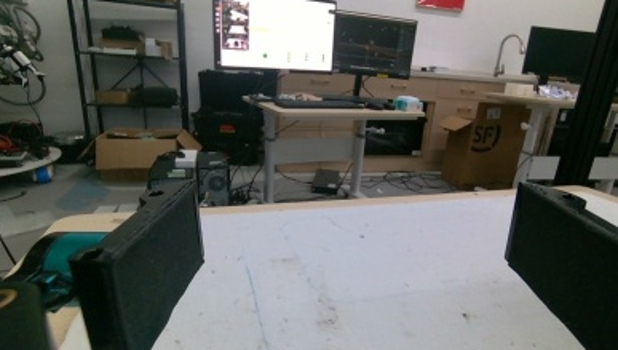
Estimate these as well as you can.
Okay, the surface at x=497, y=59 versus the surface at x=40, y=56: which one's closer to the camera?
the surface at x=40, y=56
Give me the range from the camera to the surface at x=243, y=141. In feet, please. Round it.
9 feet
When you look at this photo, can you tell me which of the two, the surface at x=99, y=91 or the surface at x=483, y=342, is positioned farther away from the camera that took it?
the surface at x=99, y=91
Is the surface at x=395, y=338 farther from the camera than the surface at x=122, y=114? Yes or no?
no
